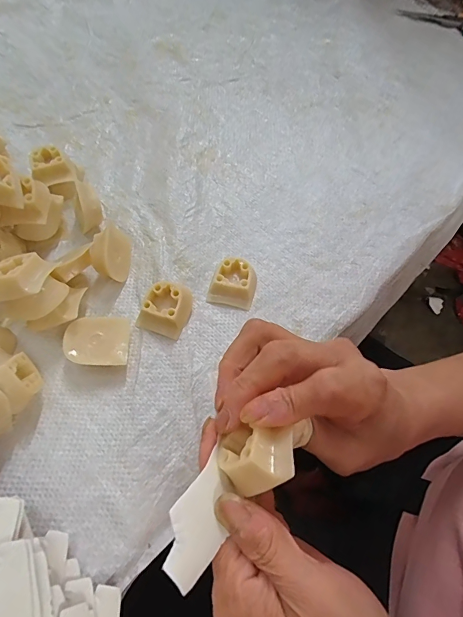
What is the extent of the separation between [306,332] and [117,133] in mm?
300

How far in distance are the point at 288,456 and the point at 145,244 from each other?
24.1cm

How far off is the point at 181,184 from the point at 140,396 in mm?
212

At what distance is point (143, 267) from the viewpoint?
33.3cm

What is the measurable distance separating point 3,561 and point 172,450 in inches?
4.28

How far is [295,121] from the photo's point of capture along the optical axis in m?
0.439

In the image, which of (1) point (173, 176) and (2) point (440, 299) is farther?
(2) point (440, 299)

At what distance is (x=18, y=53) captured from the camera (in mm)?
463

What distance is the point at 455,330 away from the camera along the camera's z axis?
114.1 centimetres

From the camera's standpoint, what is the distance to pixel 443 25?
1.813 feet

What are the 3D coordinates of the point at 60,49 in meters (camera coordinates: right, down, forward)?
(-0.216, -0.328, 0.476)

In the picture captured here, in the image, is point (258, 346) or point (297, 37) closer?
point (258, 346)

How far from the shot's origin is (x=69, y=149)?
1.304 feet

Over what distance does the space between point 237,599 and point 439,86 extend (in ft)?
1.911

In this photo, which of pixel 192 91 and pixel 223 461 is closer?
pixel 223 461

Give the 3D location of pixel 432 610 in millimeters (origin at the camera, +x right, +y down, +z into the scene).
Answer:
(124, 188, 233)

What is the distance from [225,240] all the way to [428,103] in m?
0.335

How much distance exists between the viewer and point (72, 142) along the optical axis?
403 mm

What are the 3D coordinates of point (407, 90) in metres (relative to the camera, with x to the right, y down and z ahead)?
(0.222, -0.275, 0.475)

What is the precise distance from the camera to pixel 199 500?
0.545ft

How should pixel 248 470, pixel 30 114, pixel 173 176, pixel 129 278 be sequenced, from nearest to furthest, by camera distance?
pixel 248 470, pixel 129 278, pixel 173 176, pixel 30 114

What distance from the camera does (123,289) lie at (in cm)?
32.5

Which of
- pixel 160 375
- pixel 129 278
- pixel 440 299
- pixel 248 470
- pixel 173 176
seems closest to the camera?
pixel 248 470
